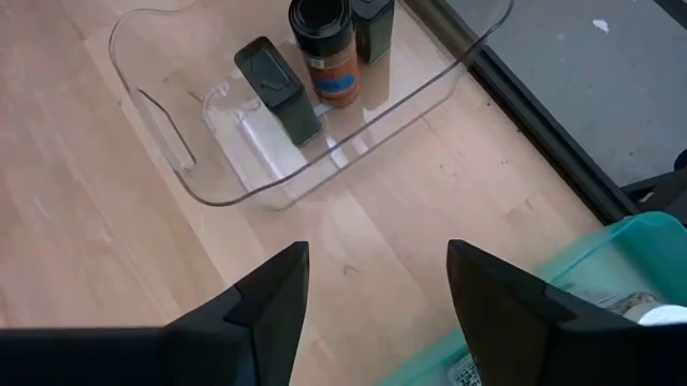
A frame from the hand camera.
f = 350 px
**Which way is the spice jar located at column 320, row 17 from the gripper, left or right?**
Left

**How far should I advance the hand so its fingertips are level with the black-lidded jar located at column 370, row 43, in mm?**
219 mm

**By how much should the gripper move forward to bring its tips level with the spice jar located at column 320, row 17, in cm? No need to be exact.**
16 cm

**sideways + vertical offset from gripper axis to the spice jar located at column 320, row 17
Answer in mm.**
28 mm left, 86 mm up

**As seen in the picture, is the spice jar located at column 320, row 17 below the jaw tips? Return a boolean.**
False

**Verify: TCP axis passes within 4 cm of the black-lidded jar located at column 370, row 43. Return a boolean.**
False

